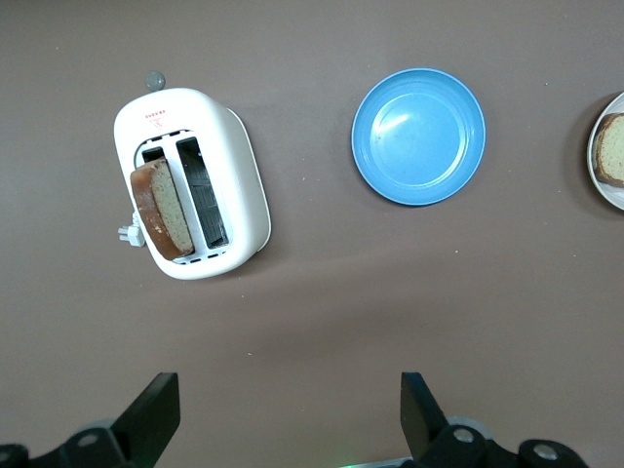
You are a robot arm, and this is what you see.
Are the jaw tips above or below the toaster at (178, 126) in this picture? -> The jaw tips appear below the toaster at (178, 126) in the picture.
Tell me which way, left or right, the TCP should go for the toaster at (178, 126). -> Confirmed: left.
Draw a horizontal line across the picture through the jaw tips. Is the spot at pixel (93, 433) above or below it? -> In the picture, the spot at pixel (93, 433) is below the jaw tips.
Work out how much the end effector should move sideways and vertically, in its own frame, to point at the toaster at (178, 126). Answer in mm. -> Move 144 mm to the left and 165 mm up.
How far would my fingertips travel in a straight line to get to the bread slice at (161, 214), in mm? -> Something like 269 mm.
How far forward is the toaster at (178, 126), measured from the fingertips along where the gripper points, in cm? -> Roughly 27.5 cm.
